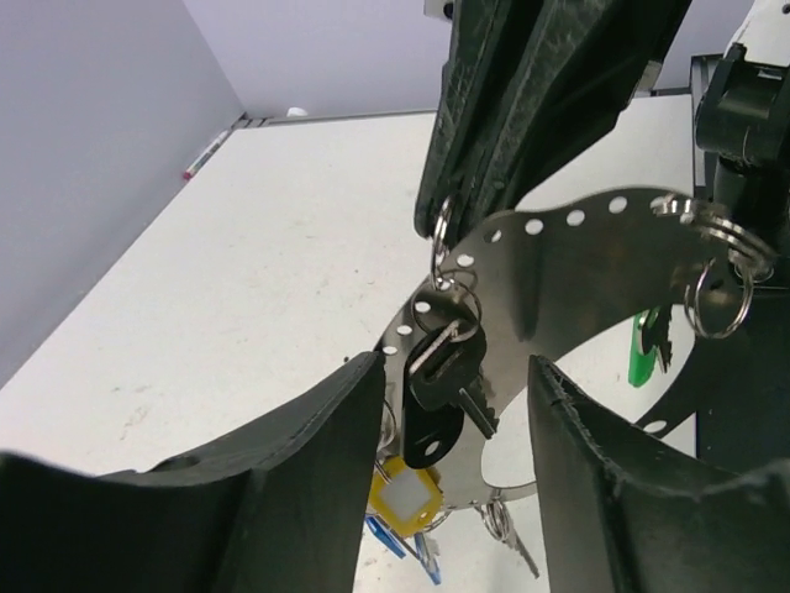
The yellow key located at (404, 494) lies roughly 52 mm from the fingertips.
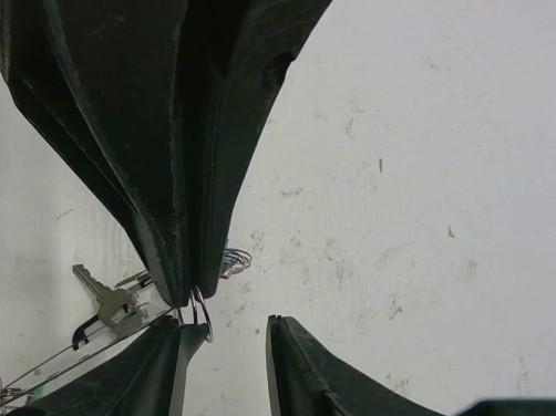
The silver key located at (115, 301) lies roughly 189 mm from the fingertips.
